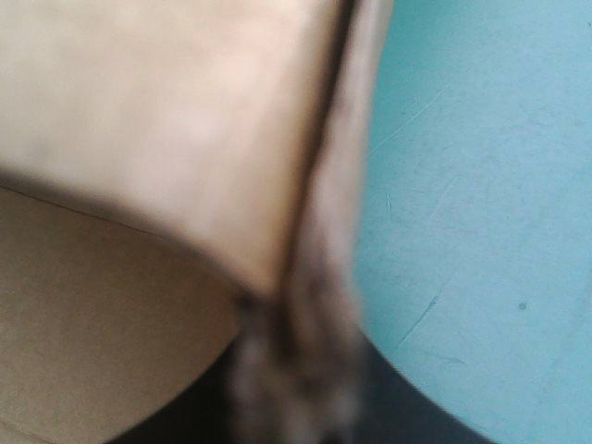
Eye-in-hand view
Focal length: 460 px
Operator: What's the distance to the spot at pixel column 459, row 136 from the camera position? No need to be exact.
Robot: 0.24 m
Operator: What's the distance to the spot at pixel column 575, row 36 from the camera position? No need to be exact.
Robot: 0.25 m
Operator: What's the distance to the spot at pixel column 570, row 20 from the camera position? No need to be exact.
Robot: 0.25 m
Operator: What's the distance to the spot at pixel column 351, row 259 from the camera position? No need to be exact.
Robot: 0.22 m
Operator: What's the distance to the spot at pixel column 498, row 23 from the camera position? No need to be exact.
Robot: 0.26 m
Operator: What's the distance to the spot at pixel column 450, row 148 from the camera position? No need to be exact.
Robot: 0.23 m
